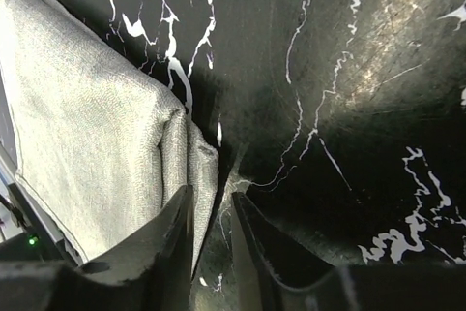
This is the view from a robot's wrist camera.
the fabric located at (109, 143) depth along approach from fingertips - 49 mm.
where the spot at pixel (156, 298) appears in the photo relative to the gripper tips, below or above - Below.
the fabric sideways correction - Left 53 mm.
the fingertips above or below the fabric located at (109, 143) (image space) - Below.
